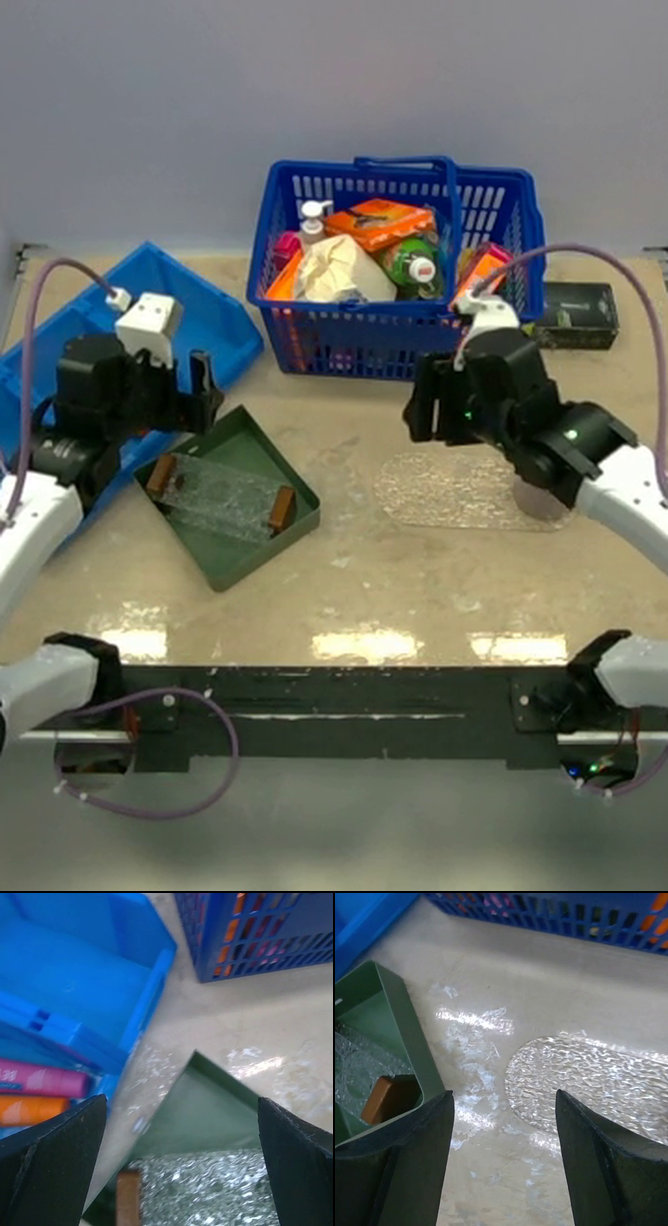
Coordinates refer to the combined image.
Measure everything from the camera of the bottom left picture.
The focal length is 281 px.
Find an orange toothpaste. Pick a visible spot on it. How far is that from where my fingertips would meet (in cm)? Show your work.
Where the fingertips would meet: at (181, 1102), depth ≈ 14.8 cm
Orange toothpaste: at (12, 1110), depth ≈ 27.5 cm
Forward = object depth - fingertip depth = 27.5 - 14.8 = 12.7 cm
Right of the fingertips ≈ -17.4 cm
Down from the fingertips ≈ 2.9 cm
Straight-line distance = sqrt(forward^2 + right^2 + down^2) = sqrt(12.7^2 + (-17.4)^2 + 2.9^2) = 21.7 cm
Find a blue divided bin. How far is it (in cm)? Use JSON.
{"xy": [69, 968], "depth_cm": 35.1}
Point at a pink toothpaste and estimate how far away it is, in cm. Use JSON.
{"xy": [19, 1078], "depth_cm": 28.7}
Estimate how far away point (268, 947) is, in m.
0.308
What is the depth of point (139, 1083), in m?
0.331
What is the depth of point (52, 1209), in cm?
9.1
